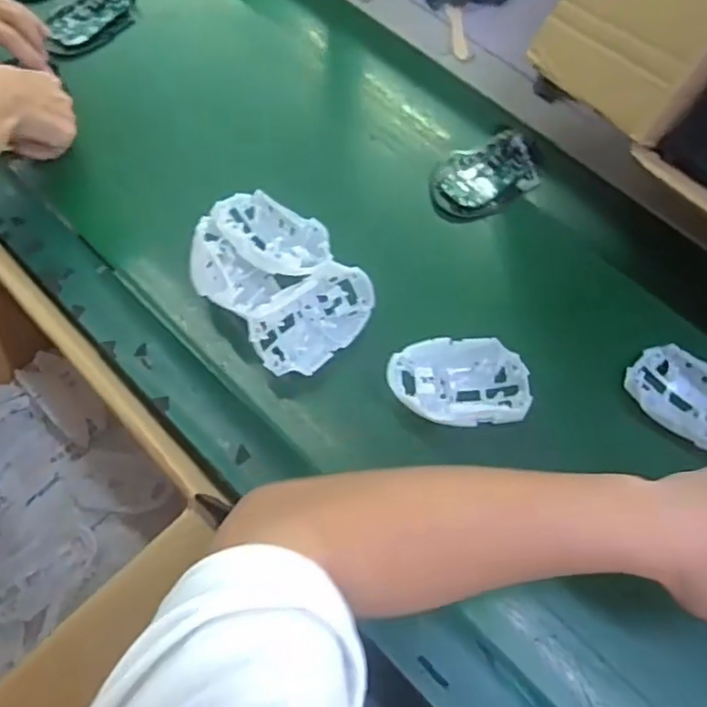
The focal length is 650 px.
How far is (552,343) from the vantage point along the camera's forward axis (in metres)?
0.555

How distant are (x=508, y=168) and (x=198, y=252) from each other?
306 millimetres

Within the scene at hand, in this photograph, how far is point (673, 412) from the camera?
0.521m

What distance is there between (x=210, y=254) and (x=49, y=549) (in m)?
0.358

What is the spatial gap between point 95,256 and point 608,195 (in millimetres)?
493

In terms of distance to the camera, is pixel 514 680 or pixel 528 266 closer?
pixel 514 680

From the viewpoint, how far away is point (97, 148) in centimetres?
66.0

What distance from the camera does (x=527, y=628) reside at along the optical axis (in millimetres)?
455

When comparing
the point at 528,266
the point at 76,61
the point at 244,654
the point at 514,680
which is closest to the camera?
the point at 244,654

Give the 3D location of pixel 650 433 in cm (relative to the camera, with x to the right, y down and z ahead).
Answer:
(23.0, 6.3, 50.9)

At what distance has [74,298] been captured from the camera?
1.861ft

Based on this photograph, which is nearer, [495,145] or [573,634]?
[573,634]

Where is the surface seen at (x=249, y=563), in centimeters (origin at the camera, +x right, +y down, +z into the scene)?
(-4.9, 9.8, 29.5)

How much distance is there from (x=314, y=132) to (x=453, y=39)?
178mm

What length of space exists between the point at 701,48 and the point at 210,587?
0.467 metres

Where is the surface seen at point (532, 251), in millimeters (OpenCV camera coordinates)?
(160, -91, 592)

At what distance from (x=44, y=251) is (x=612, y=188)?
1.773 feet

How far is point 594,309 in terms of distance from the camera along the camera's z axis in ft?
1.812

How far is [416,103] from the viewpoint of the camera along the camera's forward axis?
0.689 m

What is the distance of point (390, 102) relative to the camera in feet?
2.292

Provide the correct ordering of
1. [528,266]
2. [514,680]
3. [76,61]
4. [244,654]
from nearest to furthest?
1. [244,654]
2. [514,680]
3. [528,266]
4. [76,61]

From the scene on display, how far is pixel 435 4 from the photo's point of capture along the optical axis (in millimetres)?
736

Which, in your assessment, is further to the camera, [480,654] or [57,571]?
[57,571]
